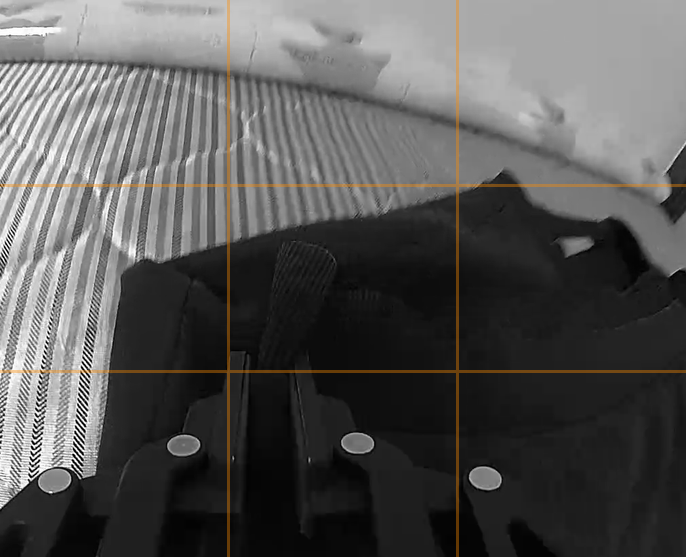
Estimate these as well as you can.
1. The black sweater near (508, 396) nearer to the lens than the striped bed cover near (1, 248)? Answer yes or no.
No
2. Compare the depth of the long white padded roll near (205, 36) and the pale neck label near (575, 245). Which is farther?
The pale neck label
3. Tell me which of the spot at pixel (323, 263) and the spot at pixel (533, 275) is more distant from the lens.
The spot at pixel (533, 275)
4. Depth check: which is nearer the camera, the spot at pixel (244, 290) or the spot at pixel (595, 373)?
The spot at pixel (244, 290)
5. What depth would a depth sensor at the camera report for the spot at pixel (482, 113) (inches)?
About 13.6 in
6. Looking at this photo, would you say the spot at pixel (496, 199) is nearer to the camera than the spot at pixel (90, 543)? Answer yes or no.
No
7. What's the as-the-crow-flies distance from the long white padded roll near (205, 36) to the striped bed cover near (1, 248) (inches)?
About 7.7 in
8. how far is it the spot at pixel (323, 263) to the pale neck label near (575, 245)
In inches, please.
About 9.0 in
